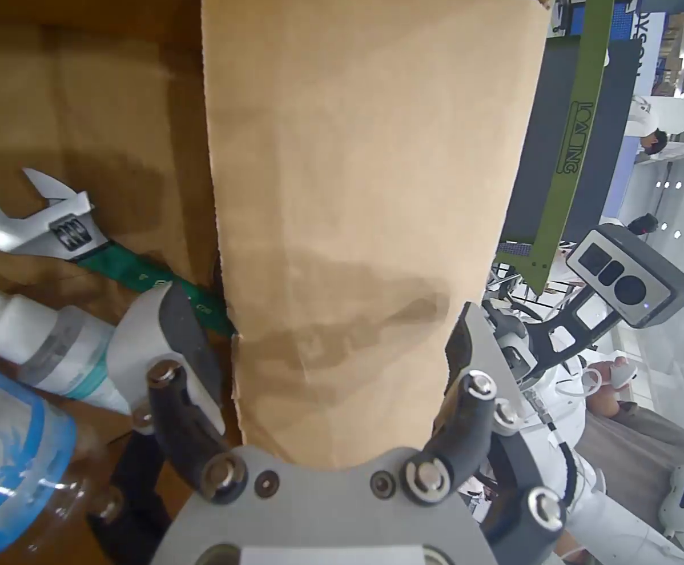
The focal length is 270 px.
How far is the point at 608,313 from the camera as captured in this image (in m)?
0.191

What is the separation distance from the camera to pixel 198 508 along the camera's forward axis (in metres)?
0.053

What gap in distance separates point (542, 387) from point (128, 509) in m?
0.303

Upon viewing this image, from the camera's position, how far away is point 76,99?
0.117m

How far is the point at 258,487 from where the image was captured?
0.189ft

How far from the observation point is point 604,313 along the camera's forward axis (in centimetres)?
19.6

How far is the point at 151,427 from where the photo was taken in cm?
7.2

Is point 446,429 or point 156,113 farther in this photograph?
point 156,113

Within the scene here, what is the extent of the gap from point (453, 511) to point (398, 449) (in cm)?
1.6

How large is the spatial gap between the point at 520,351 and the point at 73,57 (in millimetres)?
297

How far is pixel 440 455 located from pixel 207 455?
0.057 metres

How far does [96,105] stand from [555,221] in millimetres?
889

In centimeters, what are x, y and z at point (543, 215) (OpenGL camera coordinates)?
(52.0, 17.4, -71.6)

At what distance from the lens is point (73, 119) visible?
0.387ft

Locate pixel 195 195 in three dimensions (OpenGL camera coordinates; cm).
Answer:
(-9.3, 5.5, -16.8)

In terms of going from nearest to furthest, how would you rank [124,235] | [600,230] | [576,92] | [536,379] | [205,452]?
[205,452]
[124,235]
[600,230]
[536,379]
[576,92]

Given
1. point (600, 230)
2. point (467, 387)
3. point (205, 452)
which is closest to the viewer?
point (205, 452)

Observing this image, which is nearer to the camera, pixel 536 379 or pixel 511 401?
pixel 511 401

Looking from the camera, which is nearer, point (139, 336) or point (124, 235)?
point (139, 336)

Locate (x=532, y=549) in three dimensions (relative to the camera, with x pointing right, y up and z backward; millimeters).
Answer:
(43, -59, -55)

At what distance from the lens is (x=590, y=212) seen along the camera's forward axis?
3.386ft

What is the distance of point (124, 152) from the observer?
0.445ft

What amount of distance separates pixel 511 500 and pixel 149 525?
0.300 ft
